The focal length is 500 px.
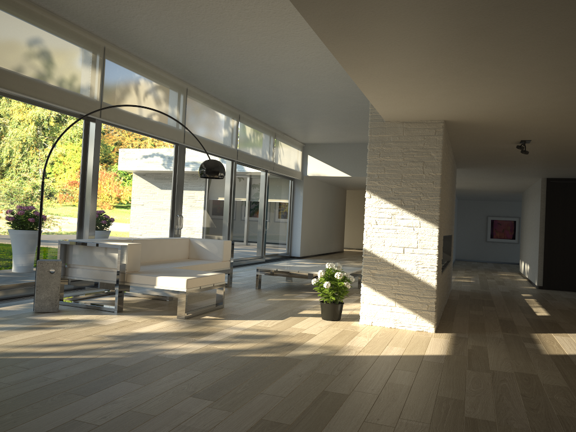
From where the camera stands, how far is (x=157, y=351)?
3.46 m

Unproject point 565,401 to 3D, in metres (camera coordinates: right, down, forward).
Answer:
(1.58, 1.09, 2.84)

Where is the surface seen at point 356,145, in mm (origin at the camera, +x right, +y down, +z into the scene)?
(1761, -1640, 12744)

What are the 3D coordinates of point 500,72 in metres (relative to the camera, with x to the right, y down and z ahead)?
(1.35, -0.87, 3.16)

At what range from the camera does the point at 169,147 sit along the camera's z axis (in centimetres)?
760

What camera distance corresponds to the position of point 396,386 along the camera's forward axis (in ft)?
9.68

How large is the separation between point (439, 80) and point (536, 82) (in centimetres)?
64

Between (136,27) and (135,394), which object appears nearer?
(135,394)

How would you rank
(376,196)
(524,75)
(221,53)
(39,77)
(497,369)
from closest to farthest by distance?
(524,75), (497,369), (376,196), (39,77), (221,53)

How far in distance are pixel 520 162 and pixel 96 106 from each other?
5.70 m

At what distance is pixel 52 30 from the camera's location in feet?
17.6

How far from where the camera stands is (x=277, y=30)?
550cm

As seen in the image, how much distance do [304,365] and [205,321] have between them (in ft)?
5.00

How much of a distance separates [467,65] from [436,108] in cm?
114

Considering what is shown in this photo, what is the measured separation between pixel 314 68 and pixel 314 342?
4.11 metres

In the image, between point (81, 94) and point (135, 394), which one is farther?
point (81, 94)

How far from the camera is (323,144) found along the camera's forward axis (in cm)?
1306

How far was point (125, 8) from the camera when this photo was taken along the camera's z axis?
5.13 meters

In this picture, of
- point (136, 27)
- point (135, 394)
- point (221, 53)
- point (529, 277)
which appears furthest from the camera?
point (529, 277)

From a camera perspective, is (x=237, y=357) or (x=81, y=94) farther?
(x=81, y=94)

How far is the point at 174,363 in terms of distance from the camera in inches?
126

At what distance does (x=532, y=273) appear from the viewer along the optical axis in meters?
9.53

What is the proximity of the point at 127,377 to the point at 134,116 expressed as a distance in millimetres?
4554
